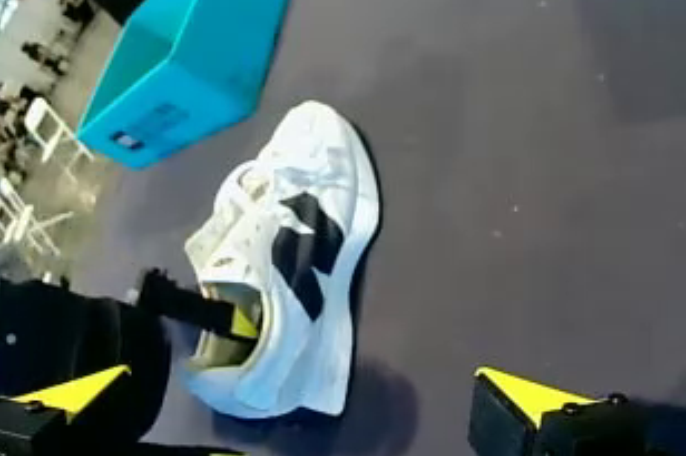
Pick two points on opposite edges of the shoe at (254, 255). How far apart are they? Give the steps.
Real size ≈ 13.1 cm
Edge pixels: (188, 243), (352, 274)
Apparent size = √((352 - 188)² + (274 - 243)²) = 167 px
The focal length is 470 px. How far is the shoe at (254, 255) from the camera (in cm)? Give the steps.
Distance from the camera = focal length · real size / apparent size = 470 · 13.1 / 167 = 36.9 cm
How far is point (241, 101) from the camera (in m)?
0.59
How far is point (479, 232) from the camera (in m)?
0.32
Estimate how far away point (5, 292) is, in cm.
19.9
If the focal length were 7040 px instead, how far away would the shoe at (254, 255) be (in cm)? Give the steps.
Distance from the camera = focal length · real size / apparent size = 7040 · 13.1 / 167 = 552.2 cm
